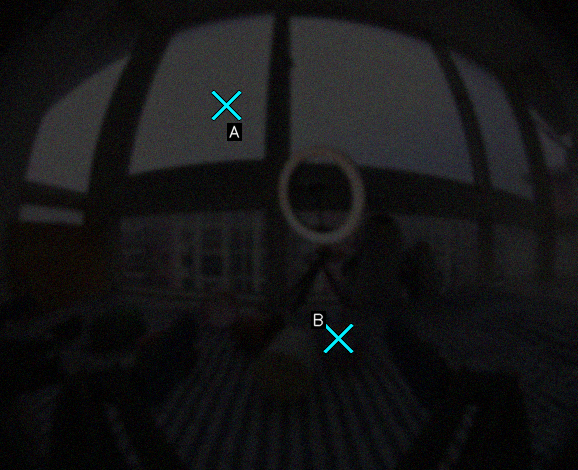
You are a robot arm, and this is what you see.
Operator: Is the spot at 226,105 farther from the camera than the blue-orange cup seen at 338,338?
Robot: Yep
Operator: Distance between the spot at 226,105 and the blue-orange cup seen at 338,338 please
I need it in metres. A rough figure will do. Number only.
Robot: 0.83
